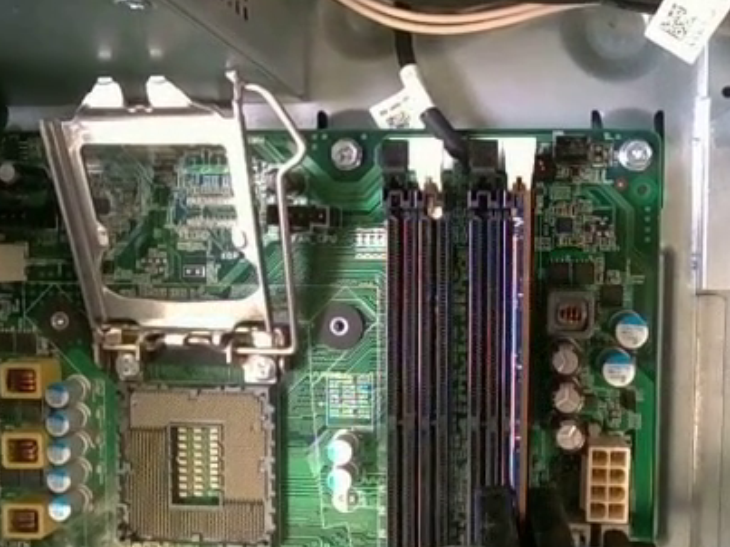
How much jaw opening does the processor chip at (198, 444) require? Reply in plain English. 40 millimetres wide.
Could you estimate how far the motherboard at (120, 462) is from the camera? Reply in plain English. About 186 millimetres from the camera.
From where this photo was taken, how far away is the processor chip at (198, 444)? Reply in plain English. Estimated at 186 millimetres.
